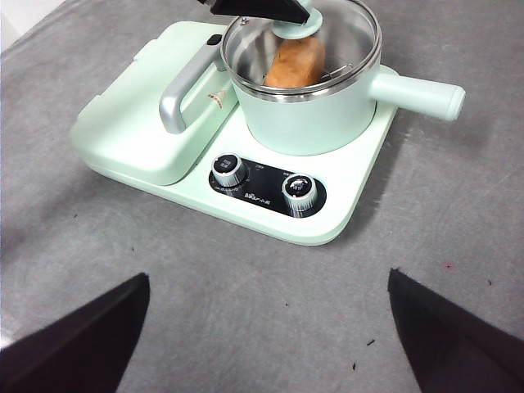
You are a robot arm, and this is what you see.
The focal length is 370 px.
Give the along-axis distance from the fingertip plane to the lid at pixel <350, 36>. Measure in m. Just the number.
0.316

Give the along-axis distance from the fingertip plane to the orange-brown potato at pixel <297, 65>. Measure in m. Just the number.
0.287

Give the along-axis distance from the fingertip plane to the knob at pixel <299, 187>. Measure in m. Just the number.
0.234

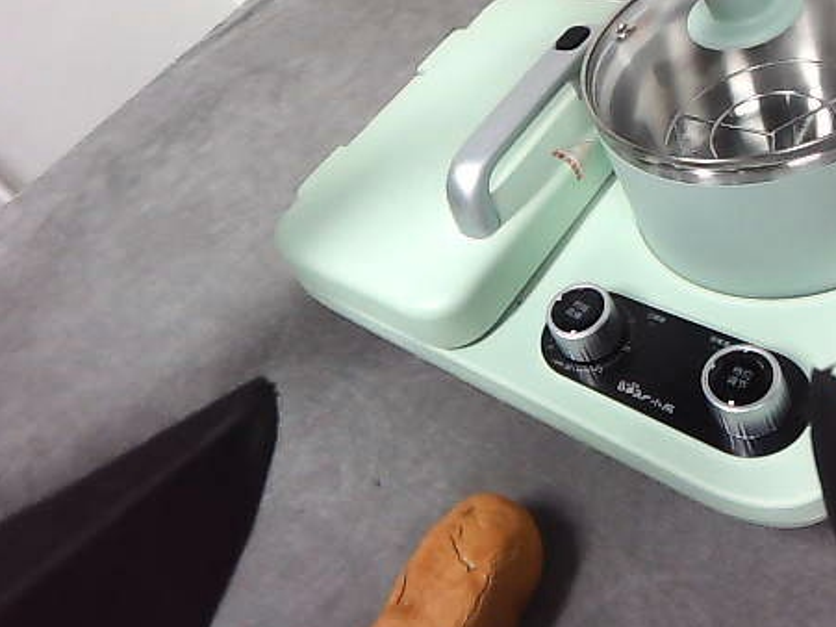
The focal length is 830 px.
Give the along-axis distance from the fingertip plane to the pot at pixel <812, 177>. Measure in m. Just the number.
0.206

Give the along-axis distance from the fingertip plane to the potato at pixel <466, 583>. Measure in m. Just the number.
0.166

Give the along-axis distance from the fingertip plane to the lid at pixel <775, 54>. Measure in m. Just the number.
0.271

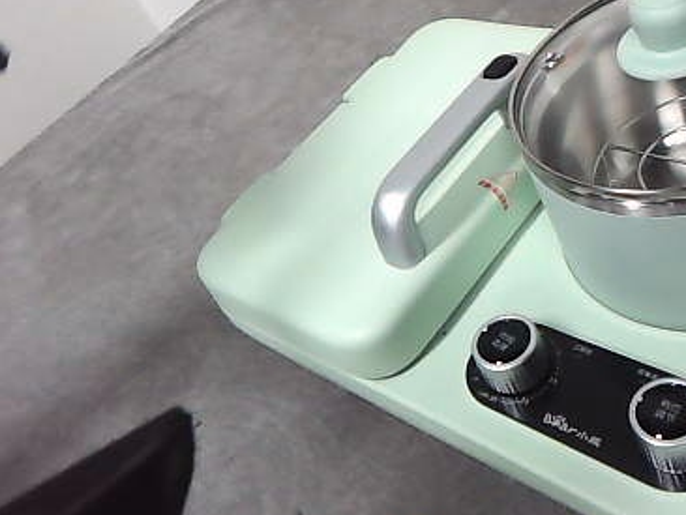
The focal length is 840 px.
Give the along-axis distance from the fingertip plane to the knob at pixel <673, 420>. Measure in m. Just the number.
0.186

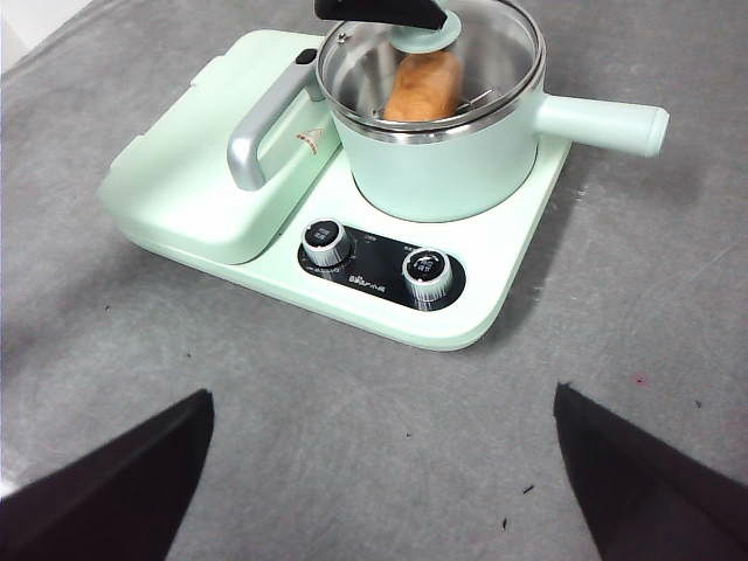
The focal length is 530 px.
Give the along-axis distance from the fingertip plane to the lid at pixel <499, 47>. Measure in m. Just the number.
0.316

